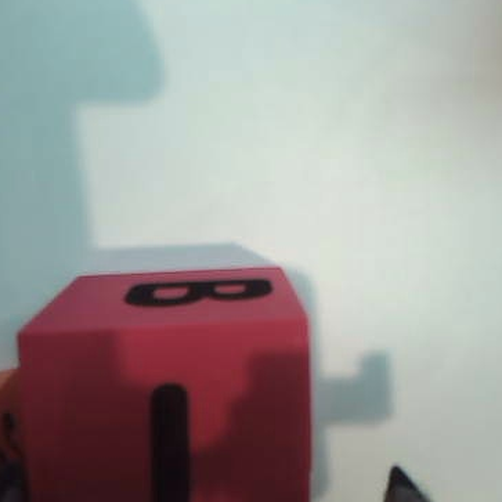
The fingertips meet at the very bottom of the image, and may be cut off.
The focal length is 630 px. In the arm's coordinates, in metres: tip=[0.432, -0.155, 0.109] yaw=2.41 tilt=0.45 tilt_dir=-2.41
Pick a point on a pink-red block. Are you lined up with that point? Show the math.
Pink-red block: pixel (168, 422)
Where the gripper would land: (207, 447)
Offset right in the picture: about -0.008 m
Offset up in the picture: about 0.005 m
Picture right, in the arm's axes = (cos(yaw), sin(yaw)) = (cos(2.41), sin(2.41)) = (-0.744, 0.668)
Picture up, in the arm's axes = (-sin(yaw), cos(yaw)) = (-0.668, -0.744)
Move = offset right * picture right + offset up * picture up = -0.008 * (-0.744, 0.668) + 0.005 * (-0.668, -0.744) = (0.003, -0.009) m
New position = tip + move = (0.432, -0.155) + (0.003, -0.009) = (0.435, -0.164) m
Length of the move = sqrt(0.003^2 + (-0.009)^2) = 0.009 m
Lined up (within 0.02 m)? 0.009 < 0.02, so yes
